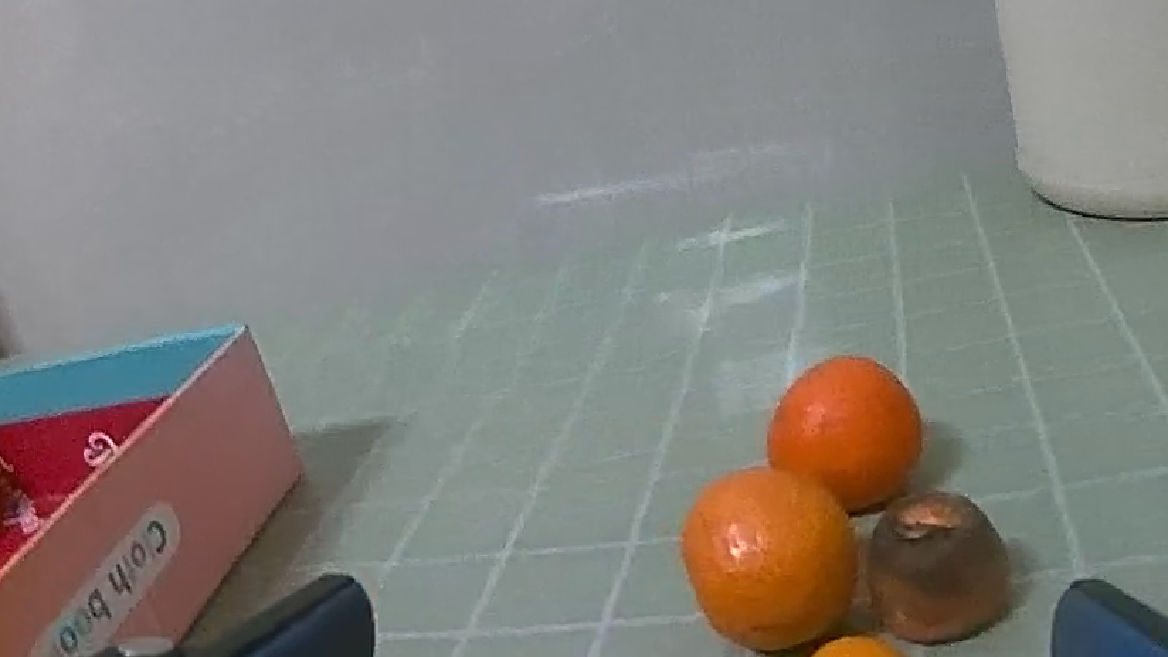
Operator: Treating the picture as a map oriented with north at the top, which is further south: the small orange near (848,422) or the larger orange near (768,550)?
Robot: the larger orange
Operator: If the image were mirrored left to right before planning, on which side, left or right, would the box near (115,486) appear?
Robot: right
